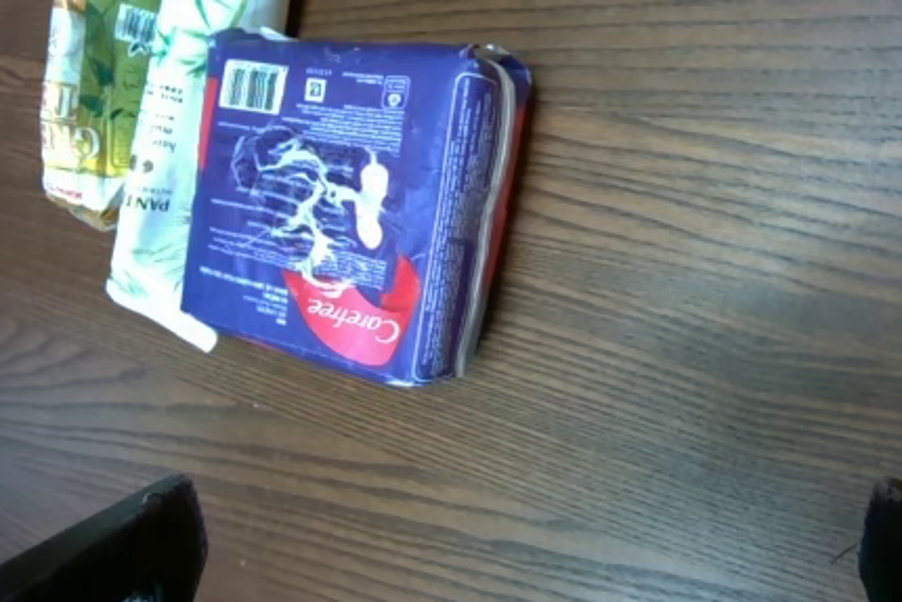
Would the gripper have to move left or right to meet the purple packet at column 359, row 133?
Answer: Left
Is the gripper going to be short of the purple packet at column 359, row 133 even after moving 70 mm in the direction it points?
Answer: Yes
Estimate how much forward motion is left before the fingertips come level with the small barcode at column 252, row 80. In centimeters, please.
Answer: 19.2 cm
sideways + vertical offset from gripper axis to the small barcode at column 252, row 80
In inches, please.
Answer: 4.2 in to the left / 1.1 in up
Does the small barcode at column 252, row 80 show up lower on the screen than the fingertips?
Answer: No
